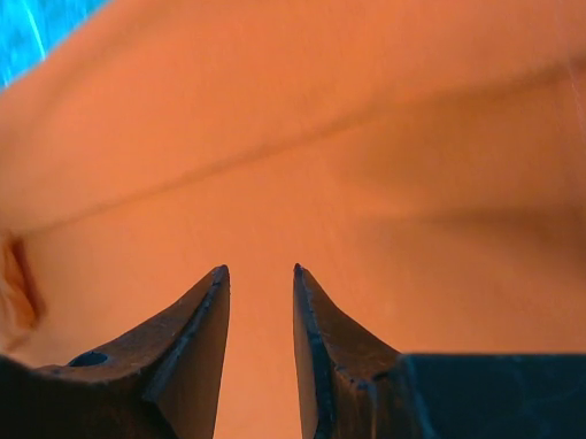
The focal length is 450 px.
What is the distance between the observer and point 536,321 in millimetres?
162

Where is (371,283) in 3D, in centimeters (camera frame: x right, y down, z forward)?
(3.3, 2.7, 19.3)

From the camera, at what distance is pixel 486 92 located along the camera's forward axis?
0.485ft

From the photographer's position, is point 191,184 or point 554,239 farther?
point 191,184

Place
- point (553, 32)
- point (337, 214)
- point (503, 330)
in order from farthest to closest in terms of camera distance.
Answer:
point (337, 214), point (503, 330), point (553, 32)

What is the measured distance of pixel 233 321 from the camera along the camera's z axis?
24.7 cm

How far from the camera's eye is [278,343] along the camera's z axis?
233mm

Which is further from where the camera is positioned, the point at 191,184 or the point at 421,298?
the point at 191,184

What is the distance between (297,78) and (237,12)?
3.9cm

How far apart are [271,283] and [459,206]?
0.099 m

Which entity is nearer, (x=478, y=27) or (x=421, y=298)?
(x=478, y=27)

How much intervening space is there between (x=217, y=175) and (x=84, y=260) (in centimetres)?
15.1

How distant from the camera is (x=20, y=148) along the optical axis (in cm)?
31.4

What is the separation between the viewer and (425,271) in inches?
7.03

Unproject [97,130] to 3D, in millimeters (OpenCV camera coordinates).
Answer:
(-115, -52, 261)

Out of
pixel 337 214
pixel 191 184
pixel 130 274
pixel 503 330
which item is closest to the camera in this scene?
pixel 503 330

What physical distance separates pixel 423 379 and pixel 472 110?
0.138m

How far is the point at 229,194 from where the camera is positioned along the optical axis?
0.221 meters

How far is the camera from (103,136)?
10.21 inches

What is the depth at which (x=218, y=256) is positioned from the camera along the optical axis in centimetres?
23.7

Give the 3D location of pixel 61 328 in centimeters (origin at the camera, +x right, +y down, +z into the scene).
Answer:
(-19.0, 8.9, 36.1)

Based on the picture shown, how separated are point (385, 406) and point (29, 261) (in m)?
0.390
